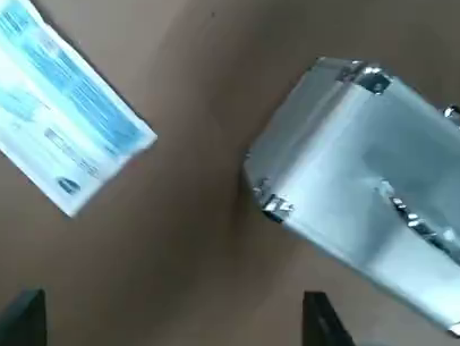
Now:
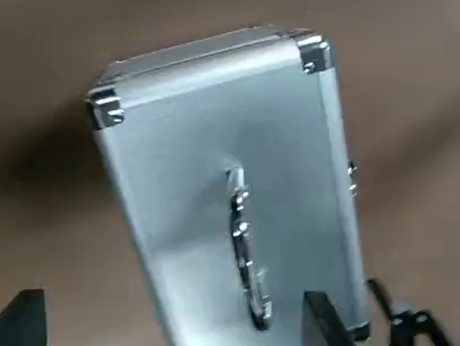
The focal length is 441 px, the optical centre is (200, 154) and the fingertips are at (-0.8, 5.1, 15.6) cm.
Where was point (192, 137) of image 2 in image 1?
[339, 184]
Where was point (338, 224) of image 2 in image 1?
out of view
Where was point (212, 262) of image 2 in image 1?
[409, 245]
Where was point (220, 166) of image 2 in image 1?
[368, 187]
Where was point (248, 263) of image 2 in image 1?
[434, 234]
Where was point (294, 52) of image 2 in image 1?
[360, 89]
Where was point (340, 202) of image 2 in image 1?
out of view
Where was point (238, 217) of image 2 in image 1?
[405, 212]
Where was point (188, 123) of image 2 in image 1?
[330, 177]
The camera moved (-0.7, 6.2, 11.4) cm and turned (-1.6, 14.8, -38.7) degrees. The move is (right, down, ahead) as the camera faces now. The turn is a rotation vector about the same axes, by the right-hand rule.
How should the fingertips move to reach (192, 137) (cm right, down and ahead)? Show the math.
Match in image 1: (339, 184)
Lens distortion: small
Without the rotation = (339, 184) rotated by (1.6, -14.8, 38.7) degrees = (186, 212)
Shift in y = 212 - 137 = 75 px
Pixels from centre = 212 - 154 = 58 px
Depth = (focal length * move down - pixels from centre * move ahead) / shift = (441 * 6.2 - 58 * 11.4) / 75 = (2734.2 - 661.2) / 75 = 2073 / 75 = 27.6 cm
Right of the camera = (x - centre x) * depth / focal length = (192 - 200) * 27.6 / 441 = -0.5 cm
Down from the camera = (y - centre y) * depth / focal length = (137 - 154) * 27.6 / 441 = -1.1 cm
Offset = (right, down, depth) - fingertips = (-0.5, -1.1, 27.6) - (-0.8, 5.1, 15.6) = (0.3, -6.2, 12.0) cm
Is that point where the fingertips would close? no
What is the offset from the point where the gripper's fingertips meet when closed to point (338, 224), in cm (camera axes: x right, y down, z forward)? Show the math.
Match in image 1: out of view, so can't triangulate
Depth by eye ≈ 30.6 cm
Right of the camera = (x - centre x) * depth / focal length = (338 - 200) * 30.6 / 441 = 9.6 cm
Down from the camera = (y - centre y) * depth / focal length = (224 - 154) * 30.6 / 441 = 4.9 cm
Offset = (right, down, depth) - fingertips = (9.6, 4.9, 30.6) - (-0.8, 5.1, 15.6) = (10.4, -0.2, 15.0) cm
Is that point where the fingertips would close? no
